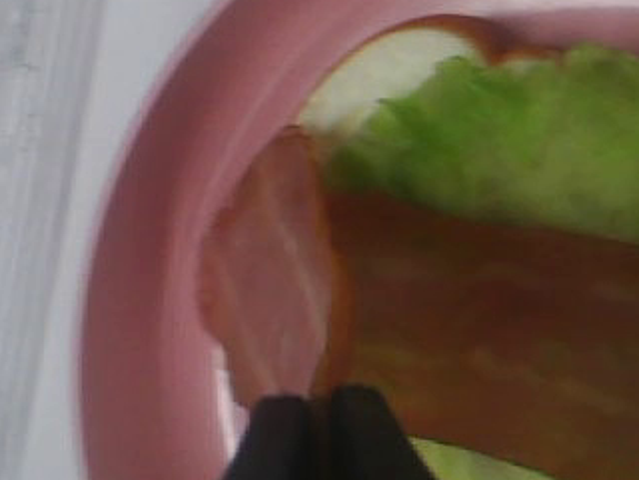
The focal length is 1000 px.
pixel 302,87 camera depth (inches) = 9
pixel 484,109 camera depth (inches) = 7
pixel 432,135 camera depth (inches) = 8
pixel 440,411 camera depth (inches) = 7
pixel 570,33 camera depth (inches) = 8
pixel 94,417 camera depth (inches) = 9
